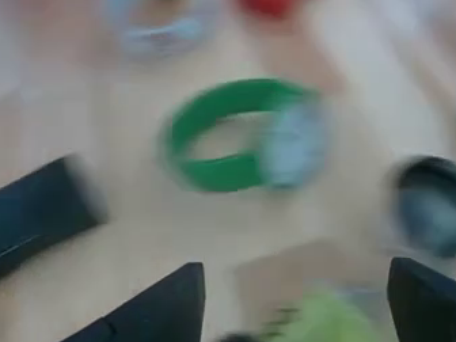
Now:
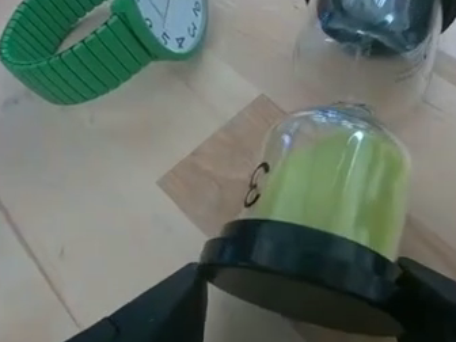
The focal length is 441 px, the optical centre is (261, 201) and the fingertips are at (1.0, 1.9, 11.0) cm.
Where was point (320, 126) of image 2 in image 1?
[334, 301]
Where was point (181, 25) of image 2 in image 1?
[292, 163]
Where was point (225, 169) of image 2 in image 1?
[281, 281]
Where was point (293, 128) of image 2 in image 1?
[322, 290]
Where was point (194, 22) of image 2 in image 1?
[302, 163]
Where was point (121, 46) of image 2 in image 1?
[243, 170]
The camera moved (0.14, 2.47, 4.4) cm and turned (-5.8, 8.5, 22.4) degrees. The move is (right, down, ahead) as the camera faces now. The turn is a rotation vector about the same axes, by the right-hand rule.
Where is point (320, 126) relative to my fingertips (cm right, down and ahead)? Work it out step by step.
Same point in image 1: (334, 301)
Lens distortion: small
With the camera's turn undone = (334, 301) rotated by (5.8, -8.5, -22.4) degrees = (292, 233)
Shift in y = 233 - 126 = 107 px
Pixels from centre = 233 - 201 = 32 px
Depth = (focal length · move down - pixels from centre · move ahead) / shift = (441 · 2.47 - 32 · 4.4) / 107 = (1089.27 - 140.8) / 107 = 948.47 / 107 = 8.9 cm
Right of the camera = (x - centre x) · depth / focal length = (320 - 261) · 8.9 / 441 = 1.2 cm
Down from the camera = (y - centre y) · depth / focal length = (126 - 201) · 8.9 / 441 = -1.5 cm
Offset = (right, down, depth) - fingertips = (1.2, -1.5, 8.9) - (1.0, 1.9, 11.0) = (0.2, -3.4, -2.1) cm
Between the fingers? no
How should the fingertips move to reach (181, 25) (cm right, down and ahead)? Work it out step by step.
Same point in image 1: (292, 163)
Lens distortion: small
With the camera's turn undone = (292, 163) rotated by (5.8, -8.5, -22.4) degrees = (202, 122)
Shift in y = 122 - 25 = 97 px
Pixels from centre = 122 - 201 = -79 px
Depth = (focal length · move down - pixels from centre · move ahead) / shift = (441 · 2.47 - (-79) · 4.4) / 97 = (1089.27 - (-347.6)) / 97 = 1436.87 / 97 = 14.8 cm
Right of the camera = (x - centre x) · depth / focal length = (181 - 261) · 14.8 / 441 = -2.7 cm
Down from the camera = (y - centre y) · depth / focal length = (25 - 201) · 14.8 / 441 = -5.9 cm
Offset = (right, down, depth) - fingertips = (-2.7, -5.9, 14.8) - (1.0, 1.9, 11.0) = (-3.7, -7.8, 3.8) cm
Between the fingers? no
